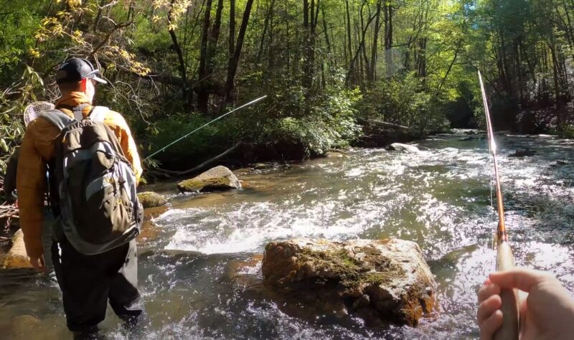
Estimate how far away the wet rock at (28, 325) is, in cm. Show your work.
Opposite edges: (12, 330), (41, 330)
Actual size ~ 26.0 cm
Size in pixels = 41 - 12 = 29 px
Focal length ~ 410 px
Distance = focal length * actual size / size in pixels = 410 * 26.0 / 29 = 367.6 cm
